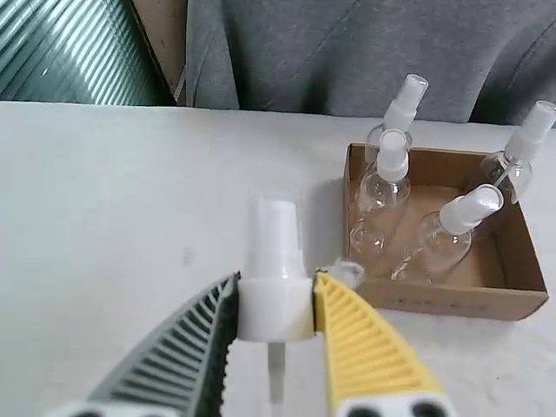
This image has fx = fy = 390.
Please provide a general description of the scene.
A gripper with one dark finger and one yellow finger holds an object with a white top above a white surface. To the right, clear bottles with white tops stand in and around an open brown cardboard box. Grey fabric and a green ridged surface are visible in the background.
The point at <38, 346> — depth? Reply in plain English.
The camera is 0.323 m from the point at <38, 346>.
From this vantage point, how far off is the point at <514, 80>? Reply in plain English.
The depth is 0.481 m.
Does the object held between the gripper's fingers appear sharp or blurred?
It appears blurred.
How far is it from the point at <514, 80> over to the cardboard box at <452, 300>? Reply in plain English.
Roughly 0.320 m.
Report the depth value at the cardboard box at <452, 300>. Reply in plain English.
Close to 0.318 m.
